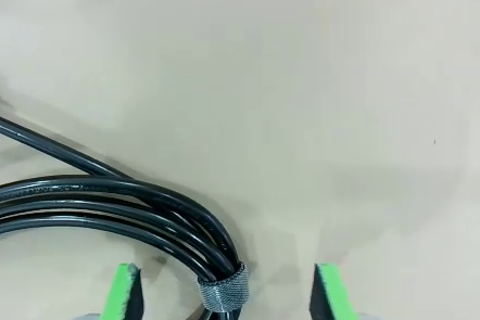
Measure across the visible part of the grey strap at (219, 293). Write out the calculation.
True span ≈ 1.8 cm
Endpoints: (202, 300), (247, 283)
Span in pixels = sqrt((247 - 202)^2 + (300 - 283)^2) = 48 px
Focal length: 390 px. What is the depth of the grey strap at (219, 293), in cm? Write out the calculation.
Distance = focal length * true span / span in pixels = 390 * 1.8 / 48 = 14.6 cm
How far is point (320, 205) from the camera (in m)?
0.153
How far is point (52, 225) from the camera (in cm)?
14.5
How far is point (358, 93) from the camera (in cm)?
14.3
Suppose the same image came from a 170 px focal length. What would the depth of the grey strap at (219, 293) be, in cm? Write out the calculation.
Distance = focal length * true span / span in pixels = 170 * 1.8 / 48 = 6.4 cm
